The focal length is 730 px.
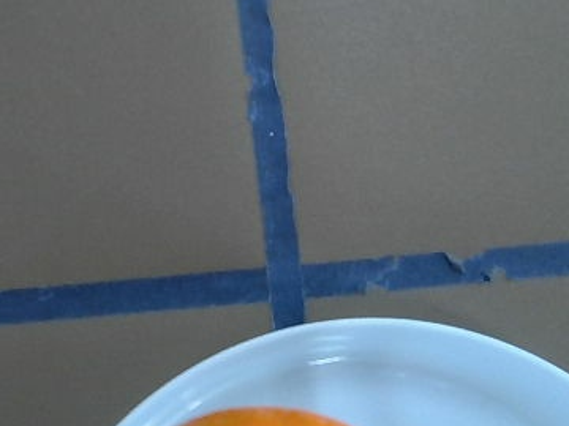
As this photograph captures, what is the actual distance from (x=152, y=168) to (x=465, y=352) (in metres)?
0.101

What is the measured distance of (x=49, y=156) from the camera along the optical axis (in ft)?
0.683

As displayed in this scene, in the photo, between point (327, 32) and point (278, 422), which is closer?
point (278, 422)

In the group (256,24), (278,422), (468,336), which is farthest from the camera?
(256,24)

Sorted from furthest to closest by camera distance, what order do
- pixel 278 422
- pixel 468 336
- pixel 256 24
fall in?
pixel 256 24 → pixel 468 336 → pixel 278 422

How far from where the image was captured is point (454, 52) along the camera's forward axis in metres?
0.228

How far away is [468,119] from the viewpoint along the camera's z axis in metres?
0.225

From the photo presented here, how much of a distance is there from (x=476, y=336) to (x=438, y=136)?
61 mm

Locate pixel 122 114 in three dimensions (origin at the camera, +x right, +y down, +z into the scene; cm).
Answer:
(-4.8, -2.9, 21.2)

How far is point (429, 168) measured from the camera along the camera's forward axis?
0.728ft

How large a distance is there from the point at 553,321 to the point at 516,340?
0.013 meters

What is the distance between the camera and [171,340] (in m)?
0.205

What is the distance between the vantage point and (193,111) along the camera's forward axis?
8.47 inches

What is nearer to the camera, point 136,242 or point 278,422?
point 278,422

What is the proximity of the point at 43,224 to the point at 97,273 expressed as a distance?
0.021 m

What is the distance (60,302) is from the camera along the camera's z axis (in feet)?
0.666

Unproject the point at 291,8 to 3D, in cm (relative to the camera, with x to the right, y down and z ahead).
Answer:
(0.2, -6.2, 22.3)

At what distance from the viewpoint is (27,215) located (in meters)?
0.205

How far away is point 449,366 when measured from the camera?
7.97 inches

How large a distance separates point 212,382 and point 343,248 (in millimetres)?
56

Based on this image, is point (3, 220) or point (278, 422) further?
point (3, 220)

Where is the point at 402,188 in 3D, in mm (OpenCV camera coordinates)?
(34, -7, 220)
